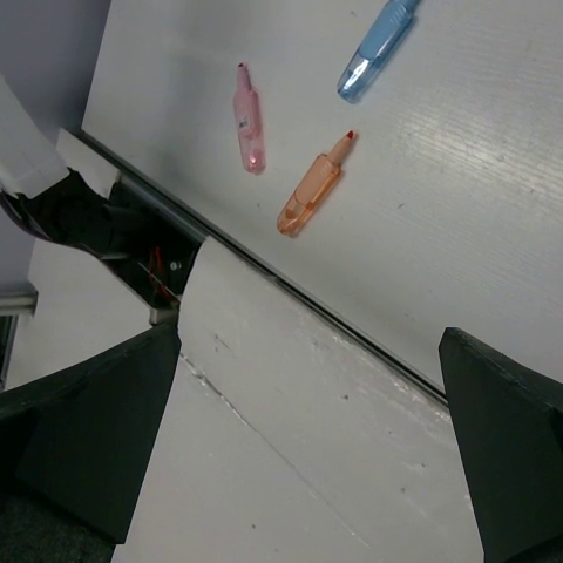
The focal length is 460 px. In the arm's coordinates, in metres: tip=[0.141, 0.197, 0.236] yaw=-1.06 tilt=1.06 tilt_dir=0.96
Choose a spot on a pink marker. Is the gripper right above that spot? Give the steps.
Pink marker: pixel (248, 99)
Where the gripper would land: (511, 314)
Offset right in the picture: about -0.248 m
Offset up in the picture: about 0.211 m
Picture right, in the arm's axes = (cos(yaw), sin(yaw)) = (cos(-1.06), sin(-1.06)) = (0.489, -0.872)
Picture up, in the arm's axes = (-sin(yaw), cos(yaw)) = (0.872, 0.489)
Move = offset right * picture right + offset up * picture up = -0.248 * (0.489, -0.872) + 0.211 * (0.872, 0.489) = (0.063, 0.319) m
Goal = tip + move = (0.141, 0.197) + (0.063, 0.319) = (0.204, 0.516) m
Length of the move = sqrt(0.063^2 + 0.319^2) = 0.325 m
Lined up (within 0.02 m)? 0.325 >= 0.02, so no
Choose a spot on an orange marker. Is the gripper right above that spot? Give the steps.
Orange marker: pixel (323, 175)
Where the gripper would land: (511, 314)
Offset right in the picture: about -0.155 m
Offset up in the picture: about 0.119 m
Picture right, in the arm's axes = (cos(yaw), sin(yaw)) = (cos(-1.06), sin(-1.06)) = (0.489, -0.872)
Picture up, in the arm's axes = (-sin(yaw), cos(yaw)) = (0.872, 0.489)
Move = offset right * picture right + offset up * picture up = -0.155 * (0.489, -0.872) + 0.119 * (0.872, 0.489) = (0.028, 0.193) m
Goal = tip + move = (0.141, 0.197) + (0.028, 0.193) = (0.169, 0.390) m
Length of the move = sqrt(0.028^2 + 0.193^2) = 0.195 m
Lined up (within 0.02 m)? 0.195 >= 0.02, so no
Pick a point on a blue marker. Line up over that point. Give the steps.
Blue marker: pixel (391, 26)
Where the gripper would land: (511, 314)
Offset right in the picture: about -0.082 m
Offset up in the picture: about 0.227 m
Picture right, in the arm's axes = (cos(yaw), sin(yaw)) = (cos(-1.06), sin(-1.06)) = (0.489, -0.872)
Picture up, in the arm's axes = (-sin(yaw), cos(yaw)) = (0.872, 0.489)
Move = offset right * picture right + offset up * picture up = -0.082 * (0.489, -0.872) + 0.227 * (0.872, 0.489) = (0.158, 0.183) m
Goal = tip + move = (0.141, 0.197) + (0.158, 0.183) = (0.299, 0.380) m
Length of the move = sqrt(0.158^2 + 0.183^2) = 0.242 m
Lined up already (within 0.02 m)? 0.242 >= 0.02, so no
